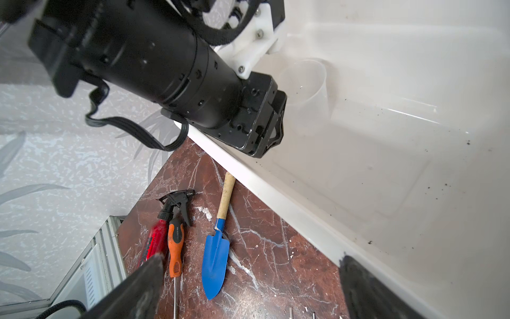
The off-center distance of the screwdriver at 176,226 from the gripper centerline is one hundred forty-four millimetres to the left.
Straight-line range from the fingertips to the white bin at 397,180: two hundred fifty-two millimetres.
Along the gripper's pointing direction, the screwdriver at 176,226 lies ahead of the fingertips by two hundred thirteen millimetres.
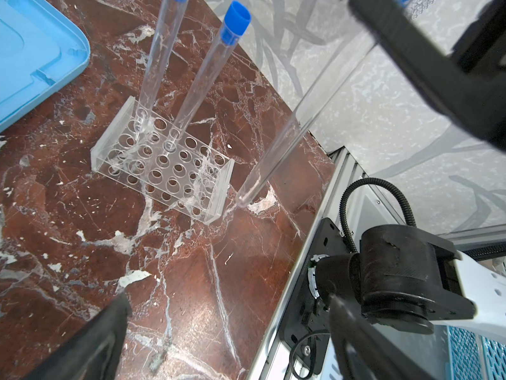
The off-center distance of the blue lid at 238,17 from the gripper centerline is nine millimetres to the right.
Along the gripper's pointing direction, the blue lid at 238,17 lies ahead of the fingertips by one hundred four millimetres.
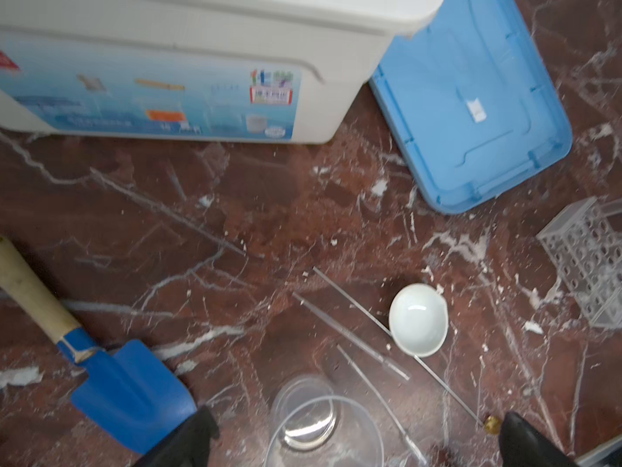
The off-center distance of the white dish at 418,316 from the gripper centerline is sixty-nine millimetres to the right.
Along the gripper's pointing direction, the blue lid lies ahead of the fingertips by three hundred fifty-one millimetres.
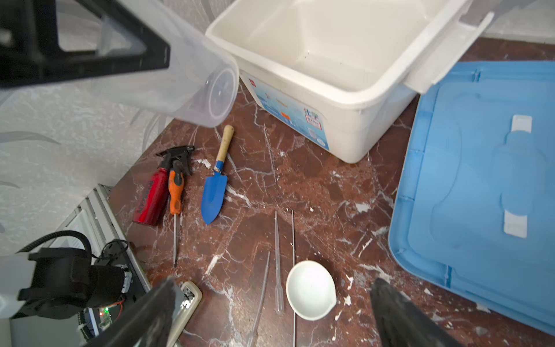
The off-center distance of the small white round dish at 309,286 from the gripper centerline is fifty-eight millimetres to the right.
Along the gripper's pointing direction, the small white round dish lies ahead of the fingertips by one hundred seventeen millimetres.
